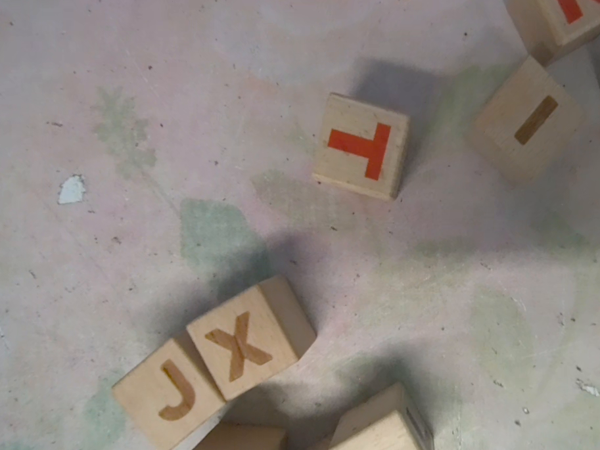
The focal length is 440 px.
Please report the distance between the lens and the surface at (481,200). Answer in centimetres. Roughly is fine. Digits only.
17

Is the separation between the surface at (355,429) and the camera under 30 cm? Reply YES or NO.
YES

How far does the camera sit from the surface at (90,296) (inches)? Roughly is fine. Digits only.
8

